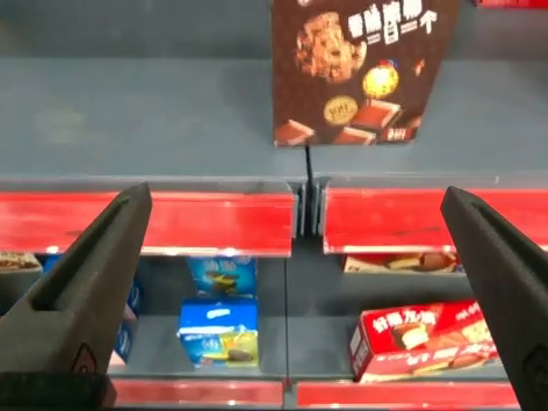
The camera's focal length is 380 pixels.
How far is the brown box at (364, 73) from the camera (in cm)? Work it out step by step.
Actual size ~ 9.1 cm
Endpoints: (272, 73), (437, 73)
Size in pixels = 437 - 272 = 165 px
Depth = focal length * actual size / size in pixels = 380 * 9.1 / 165 = 21.0 cm
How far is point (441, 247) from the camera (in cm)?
23.9
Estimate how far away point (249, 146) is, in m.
0.247
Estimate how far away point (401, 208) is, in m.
0.230
